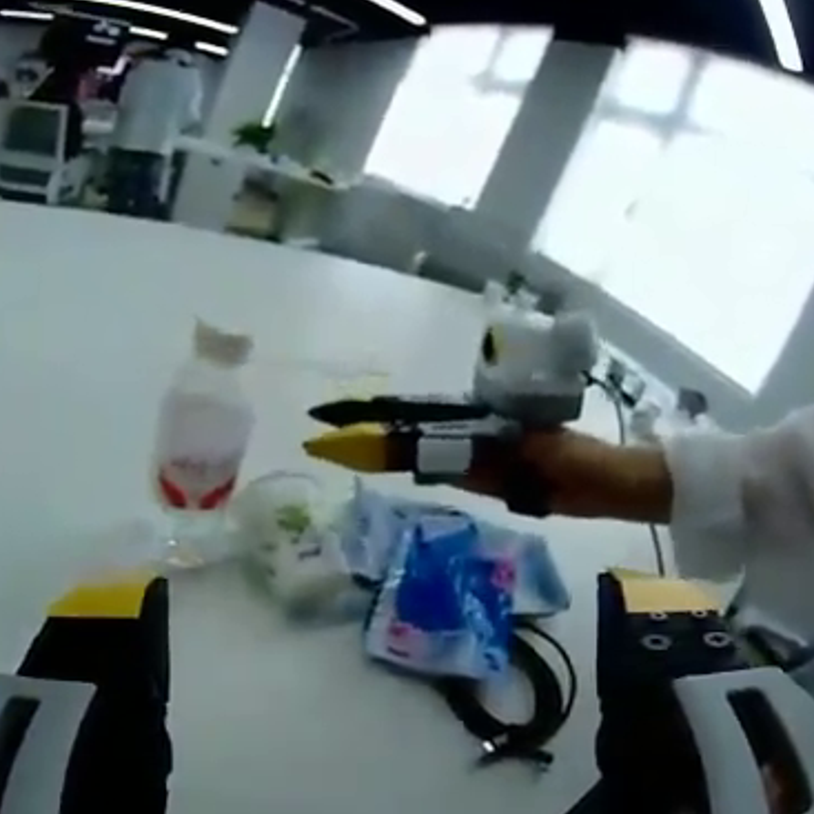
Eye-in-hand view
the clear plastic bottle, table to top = 169 mm
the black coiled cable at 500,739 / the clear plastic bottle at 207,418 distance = 275 mm
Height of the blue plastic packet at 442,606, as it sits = 43 mm
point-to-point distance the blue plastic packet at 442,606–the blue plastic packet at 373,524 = 102 mm
